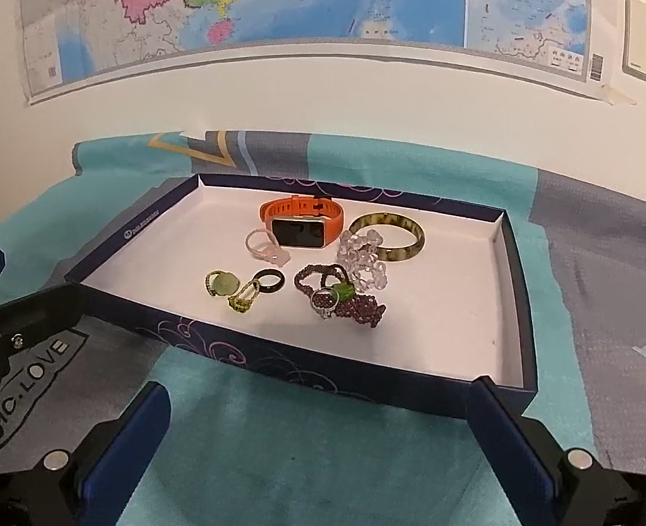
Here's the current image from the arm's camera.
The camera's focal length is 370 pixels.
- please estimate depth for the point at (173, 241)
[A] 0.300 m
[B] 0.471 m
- A
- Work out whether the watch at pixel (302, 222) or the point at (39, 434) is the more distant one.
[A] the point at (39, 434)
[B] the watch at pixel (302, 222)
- B
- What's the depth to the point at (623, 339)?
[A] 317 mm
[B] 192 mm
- B
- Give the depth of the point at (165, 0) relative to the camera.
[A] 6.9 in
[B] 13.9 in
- B
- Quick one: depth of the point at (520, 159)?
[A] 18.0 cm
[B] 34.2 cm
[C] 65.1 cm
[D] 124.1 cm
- B
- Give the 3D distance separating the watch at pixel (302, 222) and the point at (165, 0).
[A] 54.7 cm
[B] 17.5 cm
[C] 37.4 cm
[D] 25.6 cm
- C
